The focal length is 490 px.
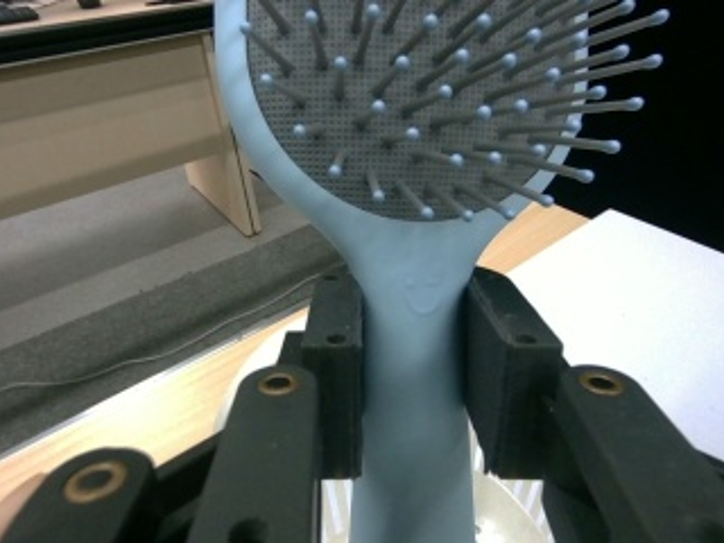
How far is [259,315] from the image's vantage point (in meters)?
1.423

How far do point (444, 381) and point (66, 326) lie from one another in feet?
5.208

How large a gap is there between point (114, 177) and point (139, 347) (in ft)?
1.604

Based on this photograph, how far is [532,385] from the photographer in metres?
0.074

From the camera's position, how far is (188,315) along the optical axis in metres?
1.431

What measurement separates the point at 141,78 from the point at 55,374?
80.9 cm

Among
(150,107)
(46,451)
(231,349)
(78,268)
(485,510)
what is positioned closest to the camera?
(485,510)

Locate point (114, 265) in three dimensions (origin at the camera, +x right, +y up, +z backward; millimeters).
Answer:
(-824, 19, -1641)

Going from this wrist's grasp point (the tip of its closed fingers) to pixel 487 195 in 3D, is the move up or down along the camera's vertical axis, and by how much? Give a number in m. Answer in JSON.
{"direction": "up", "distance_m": 0.021}

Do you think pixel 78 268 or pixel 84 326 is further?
pixel 78 268

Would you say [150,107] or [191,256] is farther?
[191,256]

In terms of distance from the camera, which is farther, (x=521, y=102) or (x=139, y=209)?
(x=139, y=209)

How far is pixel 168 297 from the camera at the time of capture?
150.2 cm

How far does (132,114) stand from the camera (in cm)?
134.3

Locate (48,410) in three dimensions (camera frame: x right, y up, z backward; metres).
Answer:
(-0.751, -0.334, -1.179)

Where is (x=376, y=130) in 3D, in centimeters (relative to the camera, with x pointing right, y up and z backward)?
(0.2, 2.3, -8.1)

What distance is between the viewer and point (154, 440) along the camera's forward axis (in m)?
0.340

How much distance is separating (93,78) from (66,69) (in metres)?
0.062

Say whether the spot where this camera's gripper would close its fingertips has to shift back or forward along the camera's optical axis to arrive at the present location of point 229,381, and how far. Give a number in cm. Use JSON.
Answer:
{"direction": "forward", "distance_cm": 26.9}

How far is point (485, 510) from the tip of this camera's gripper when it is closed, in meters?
0.195

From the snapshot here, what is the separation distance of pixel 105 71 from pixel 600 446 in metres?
1.475

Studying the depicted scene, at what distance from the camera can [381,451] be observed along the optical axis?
0.090 meters

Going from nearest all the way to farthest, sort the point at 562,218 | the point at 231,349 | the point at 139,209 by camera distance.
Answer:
1. the point at 231,349
2. the point at 562,218
3. the point at 139,209

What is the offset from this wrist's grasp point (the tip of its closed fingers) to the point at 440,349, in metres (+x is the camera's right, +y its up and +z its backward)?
(0.003, -0.007, 0.023)

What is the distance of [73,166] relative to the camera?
1.328 m

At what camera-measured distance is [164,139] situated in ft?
4.694

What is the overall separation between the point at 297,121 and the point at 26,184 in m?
1.493
